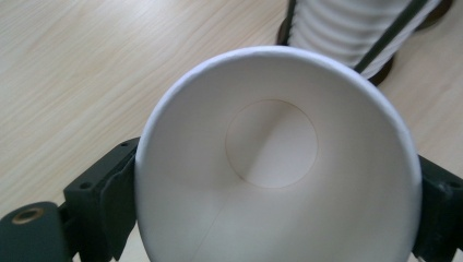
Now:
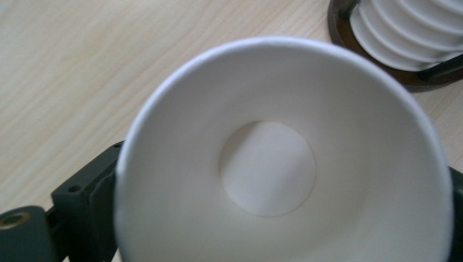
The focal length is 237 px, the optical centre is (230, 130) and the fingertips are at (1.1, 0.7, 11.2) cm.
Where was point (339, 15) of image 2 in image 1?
[285, 35]
